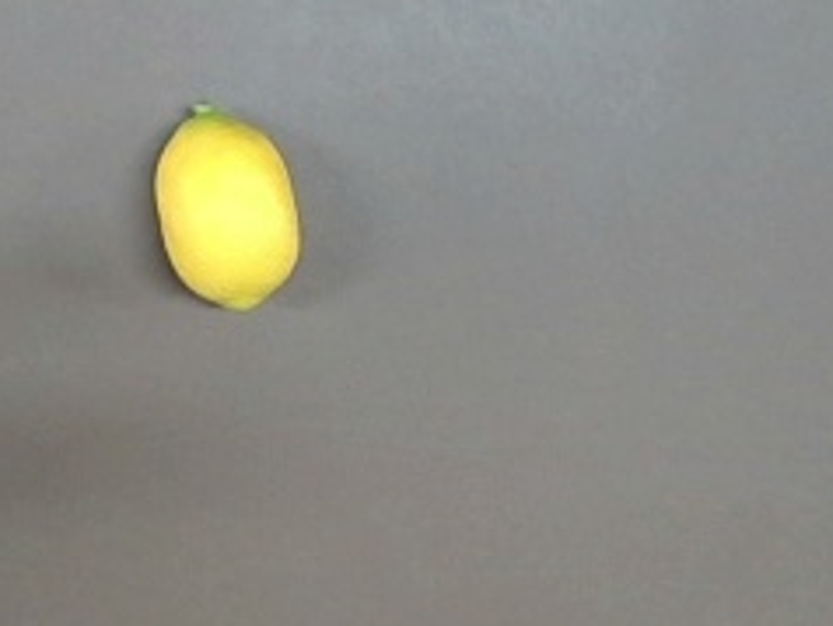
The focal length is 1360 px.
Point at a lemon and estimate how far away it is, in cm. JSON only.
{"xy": [218, 176], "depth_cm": 58.0}
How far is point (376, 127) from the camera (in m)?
0.64
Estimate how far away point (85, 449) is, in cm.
64.8
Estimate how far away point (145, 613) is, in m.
0.66
